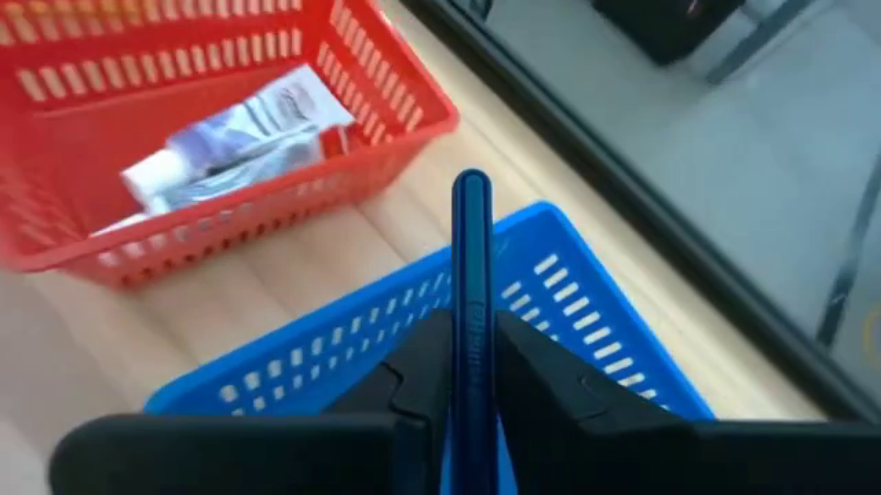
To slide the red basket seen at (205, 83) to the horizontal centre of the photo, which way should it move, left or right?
Right.
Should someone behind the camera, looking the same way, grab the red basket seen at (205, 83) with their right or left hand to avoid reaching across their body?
Left.
